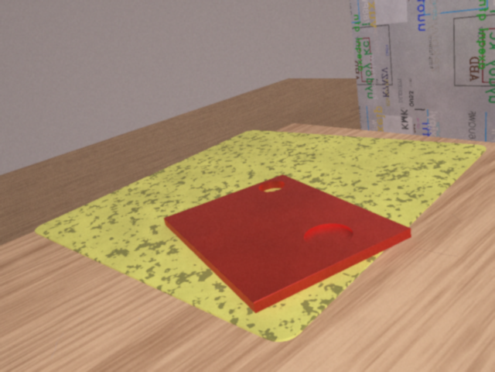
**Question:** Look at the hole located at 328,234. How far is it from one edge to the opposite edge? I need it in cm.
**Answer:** 4 cm.

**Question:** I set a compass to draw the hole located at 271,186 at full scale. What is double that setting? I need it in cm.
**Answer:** 3 cm.

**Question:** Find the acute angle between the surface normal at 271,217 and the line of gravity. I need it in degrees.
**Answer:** 0°.

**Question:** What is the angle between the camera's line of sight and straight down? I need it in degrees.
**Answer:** 69°.

